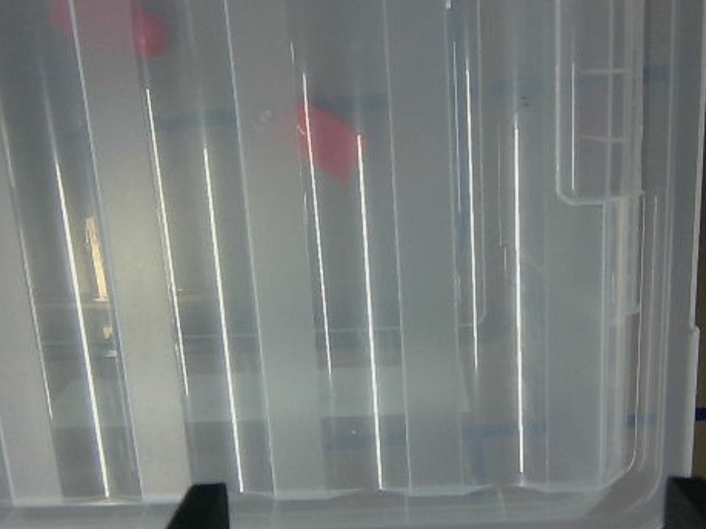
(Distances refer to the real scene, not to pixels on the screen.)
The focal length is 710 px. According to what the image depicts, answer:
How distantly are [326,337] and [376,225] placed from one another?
0.056 m

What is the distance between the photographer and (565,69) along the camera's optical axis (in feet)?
0.926

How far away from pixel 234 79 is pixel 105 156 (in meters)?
0.065

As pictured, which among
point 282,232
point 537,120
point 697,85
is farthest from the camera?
point 282,232

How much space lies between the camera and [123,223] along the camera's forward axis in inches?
12.39

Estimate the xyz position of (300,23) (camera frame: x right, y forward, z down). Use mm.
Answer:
(-21, 288, -98)

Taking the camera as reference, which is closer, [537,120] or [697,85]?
[697,85]

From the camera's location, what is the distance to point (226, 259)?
0.317m

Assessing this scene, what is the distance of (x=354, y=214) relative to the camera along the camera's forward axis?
0.308m

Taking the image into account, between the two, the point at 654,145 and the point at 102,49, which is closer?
the point at 654,145

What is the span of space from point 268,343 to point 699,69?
211 millimetres

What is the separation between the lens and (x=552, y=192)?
0.296 meters

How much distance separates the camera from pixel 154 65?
29.6 centimetres

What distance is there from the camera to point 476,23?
28.2 centimetres

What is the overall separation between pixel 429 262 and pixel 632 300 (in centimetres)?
8.8

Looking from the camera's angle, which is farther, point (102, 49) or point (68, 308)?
point (68, 308)

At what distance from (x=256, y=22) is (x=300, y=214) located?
8.2cm

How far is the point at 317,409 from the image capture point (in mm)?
332

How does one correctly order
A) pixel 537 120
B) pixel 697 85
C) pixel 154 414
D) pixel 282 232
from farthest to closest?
1. pixel 154 414
2. pixel 282 232
3. pixel 537 120
4. pixel 697 85

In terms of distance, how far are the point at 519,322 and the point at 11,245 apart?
0.739ft

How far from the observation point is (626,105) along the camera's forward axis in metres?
0.278

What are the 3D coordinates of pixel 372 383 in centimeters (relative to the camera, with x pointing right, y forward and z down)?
(0.9, 32.7, 5.4)

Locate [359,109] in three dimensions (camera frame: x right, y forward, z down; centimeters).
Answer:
(0.3, 29.6, -6.5)
